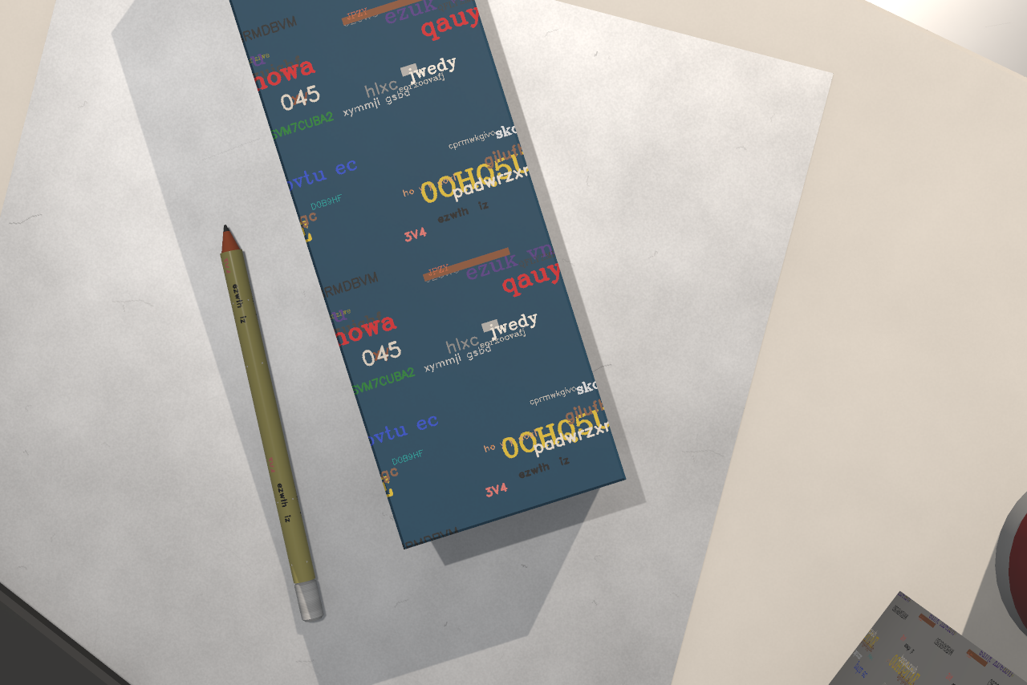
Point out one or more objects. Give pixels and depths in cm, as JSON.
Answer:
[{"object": "pen", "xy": [270, 428], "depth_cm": 51.9}]

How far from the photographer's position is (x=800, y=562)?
0.527 metres

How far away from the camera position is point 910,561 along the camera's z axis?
52.7cm

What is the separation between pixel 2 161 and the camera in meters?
0.528

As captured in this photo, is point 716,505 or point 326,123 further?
point 716,505

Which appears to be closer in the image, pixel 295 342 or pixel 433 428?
pixel 433 428

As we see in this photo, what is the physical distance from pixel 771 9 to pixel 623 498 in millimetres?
171

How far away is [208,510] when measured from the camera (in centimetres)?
52.7

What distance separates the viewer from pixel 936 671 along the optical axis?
1.476 feet

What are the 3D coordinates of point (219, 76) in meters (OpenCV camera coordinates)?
(-0.098, -0.089, 0.525)

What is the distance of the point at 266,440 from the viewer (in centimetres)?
51.9

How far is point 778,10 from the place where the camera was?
0.525 m

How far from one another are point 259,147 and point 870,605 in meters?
0.255

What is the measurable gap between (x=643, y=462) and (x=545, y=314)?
8.9 cm

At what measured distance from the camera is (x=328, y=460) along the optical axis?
1.726 feet

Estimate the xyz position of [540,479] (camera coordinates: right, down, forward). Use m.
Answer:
(0.008, 0.040, 0.459)

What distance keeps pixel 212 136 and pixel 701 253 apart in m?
0.168
